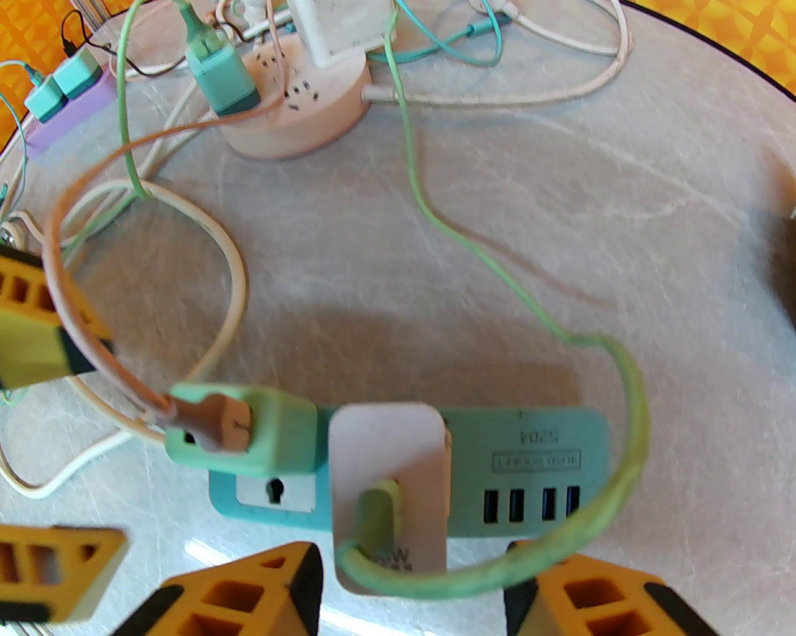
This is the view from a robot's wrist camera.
In the image, the sideways direction away from the teal socket strip at column 528, row 447 for the gripper is left.
In the image, the teal socket strip at column 528, row 447 is, relative to the mint plug at column 286, row 428, on the right.
Since the white plug at column 389, row 460 won't move, the teal socket strip at column 528, row 447 must go to the left in the image to meet it.
Pushing the white plug at column 389, row 460 to the teal socket strip at column 528, row 447 moves it, in depth from the camera, farther
